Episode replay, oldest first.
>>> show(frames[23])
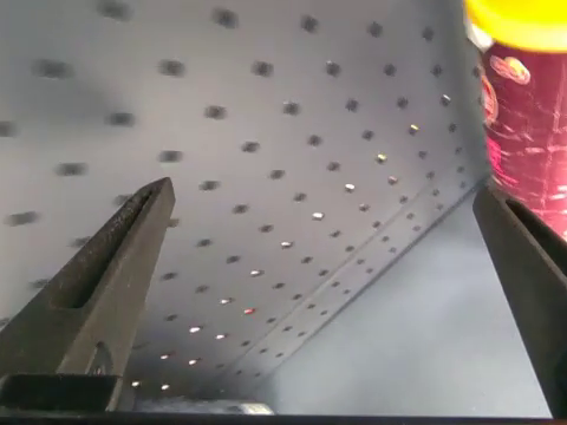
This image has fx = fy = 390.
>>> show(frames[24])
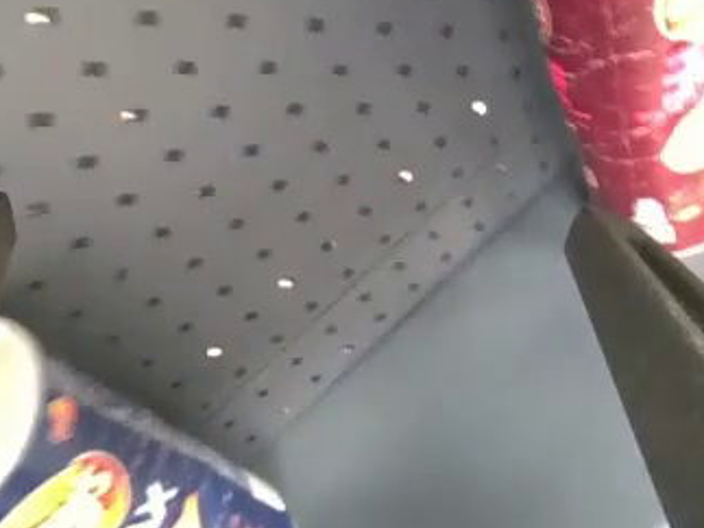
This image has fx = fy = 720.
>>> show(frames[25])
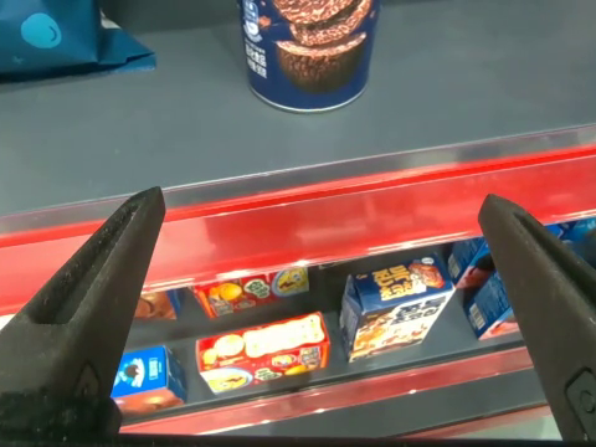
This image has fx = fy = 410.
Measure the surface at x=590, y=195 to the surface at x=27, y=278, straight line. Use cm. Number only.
27.6
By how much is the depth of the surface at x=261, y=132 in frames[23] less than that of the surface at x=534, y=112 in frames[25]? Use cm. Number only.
3.8
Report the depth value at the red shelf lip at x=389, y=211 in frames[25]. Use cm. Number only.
19.4
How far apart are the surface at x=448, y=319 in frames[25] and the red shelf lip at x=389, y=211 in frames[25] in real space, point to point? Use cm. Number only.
41.4
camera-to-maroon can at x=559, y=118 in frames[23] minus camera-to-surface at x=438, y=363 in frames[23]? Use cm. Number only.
-13.1
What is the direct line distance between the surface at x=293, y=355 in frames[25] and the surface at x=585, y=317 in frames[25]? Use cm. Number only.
41.3
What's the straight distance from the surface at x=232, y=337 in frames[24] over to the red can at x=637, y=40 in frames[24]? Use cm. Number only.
20.6
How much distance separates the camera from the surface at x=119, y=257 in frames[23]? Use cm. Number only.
9.1
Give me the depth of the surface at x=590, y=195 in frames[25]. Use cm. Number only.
21.0
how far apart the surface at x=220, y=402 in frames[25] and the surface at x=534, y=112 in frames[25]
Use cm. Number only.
45.7
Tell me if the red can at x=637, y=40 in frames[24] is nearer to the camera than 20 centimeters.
no
